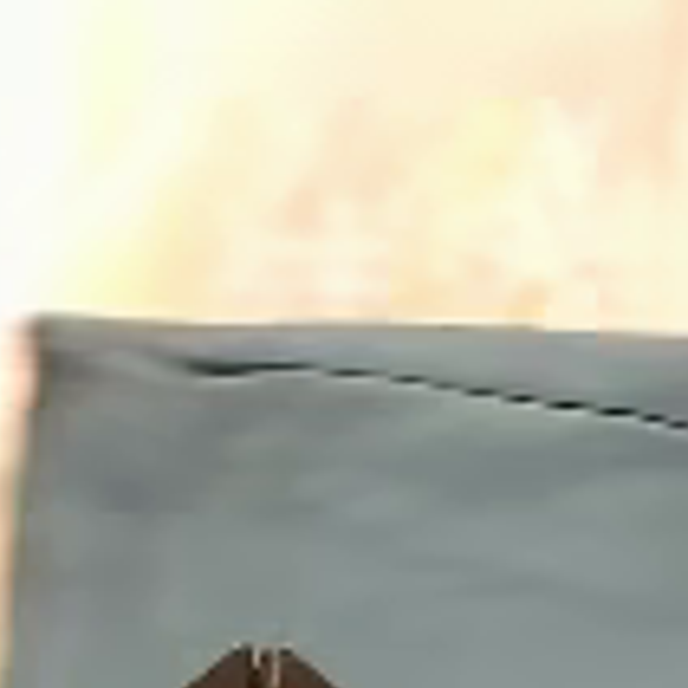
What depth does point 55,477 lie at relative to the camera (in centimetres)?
34.3

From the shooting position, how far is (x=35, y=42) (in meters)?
0.325

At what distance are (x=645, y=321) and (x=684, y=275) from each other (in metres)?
0.019

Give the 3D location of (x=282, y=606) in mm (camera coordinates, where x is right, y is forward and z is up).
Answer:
(-15, 381, -65)

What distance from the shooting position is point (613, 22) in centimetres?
42.4

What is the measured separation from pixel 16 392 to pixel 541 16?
0.170 metres

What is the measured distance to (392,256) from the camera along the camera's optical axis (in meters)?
0.391

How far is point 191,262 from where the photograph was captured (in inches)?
14.02

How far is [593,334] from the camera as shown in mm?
435

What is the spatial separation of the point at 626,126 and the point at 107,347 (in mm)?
167

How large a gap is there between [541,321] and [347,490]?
78mm

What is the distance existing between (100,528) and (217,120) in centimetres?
9.6

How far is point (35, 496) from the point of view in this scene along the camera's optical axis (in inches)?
13.43

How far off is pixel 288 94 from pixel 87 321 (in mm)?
72

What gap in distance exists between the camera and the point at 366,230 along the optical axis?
38.5cm

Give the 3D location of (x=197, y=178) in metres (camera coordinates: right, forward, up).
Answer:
(-0.033, 0.354, 0.037)

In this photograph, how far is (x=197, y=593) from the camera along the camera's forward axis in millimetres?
367

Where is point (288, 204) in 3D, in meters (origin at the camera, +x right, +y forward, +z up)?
(-0.013, 0.370, 0.033)
